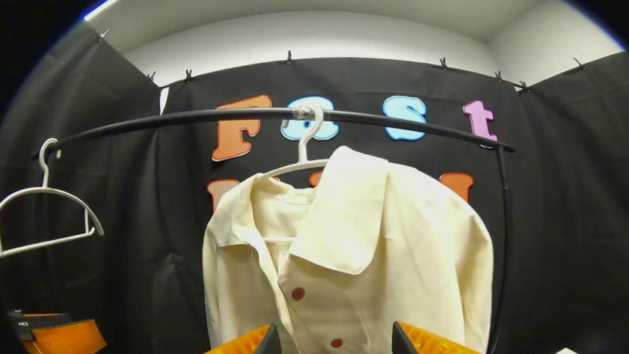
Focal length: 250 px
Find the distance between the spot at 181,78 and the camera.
1.184 m.
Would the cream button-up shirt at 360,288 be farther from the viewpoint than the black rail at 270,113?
No.
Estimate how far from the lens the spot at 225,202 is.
0.330 m.
